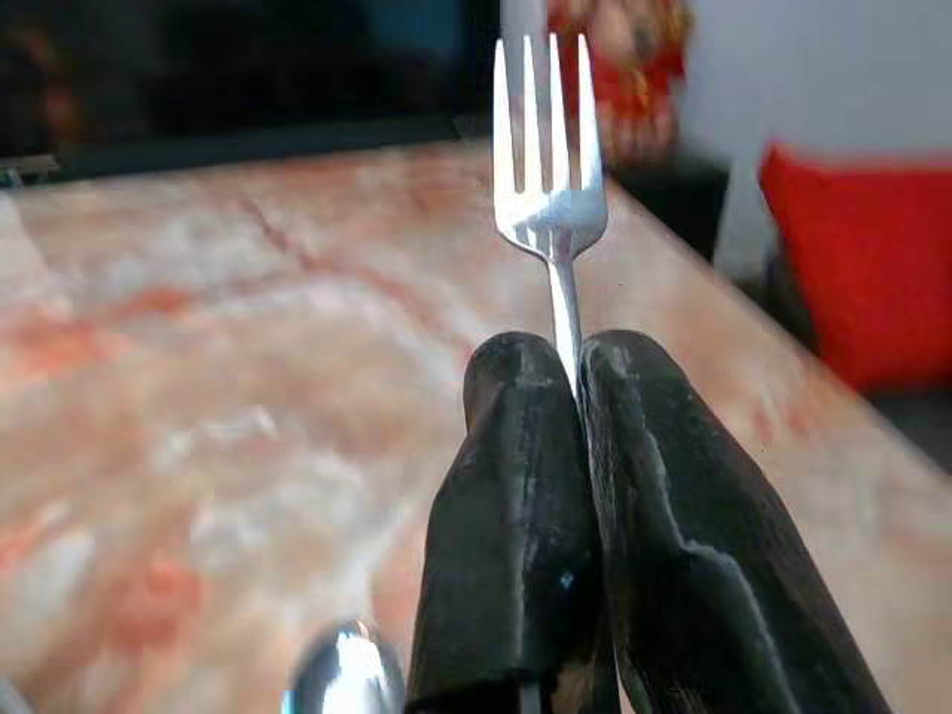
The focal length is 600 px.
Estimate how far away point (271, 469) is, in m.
0.301
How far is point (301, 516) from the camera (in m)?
0.274
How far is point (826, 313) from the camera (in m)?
0.816
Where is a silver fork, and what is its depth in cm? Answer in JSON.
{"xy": [554, 223], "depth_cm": 12.2}
